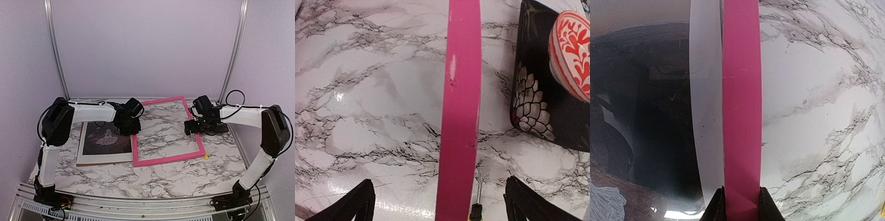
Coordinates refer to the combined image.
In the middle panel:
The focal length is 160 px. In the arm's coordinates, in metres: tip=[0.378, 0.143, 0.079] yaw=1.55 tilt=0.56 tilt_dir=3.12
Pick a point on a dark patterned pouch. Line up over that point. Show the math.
Dark patterned pouch: at (541, 91)
Where the gripper would land: (439, 163)
Gap right in the picture: about 0.125 m
Gap up in the picture: about 0.080 m
Picture right, in the arm's axes = (cos(yaw), sin(yaw)) = (cos(1.55), sin(1.55)) = (0.021, 1.000)
Picture up, in the arm's axes = (-sin(yaw), cos(yaw)) = (-1.000, 0.021)
Move = gap right * picture right + gap up * picture up = 0.125 * (0.021, 1.000) + 0.080 * (-1.000, 0.021) = (-0.077, 0.127) m
New position = tip + move = (0.378, 0.143) + (-0.077, 0.127) = (0.301, 0.270) m
Length of the move = sqrt((-0.077)^2 + 0.127^2) = 0.149 m
Lined up to begin with (within 0.02 m)? 0.149 >= 0.02, so no
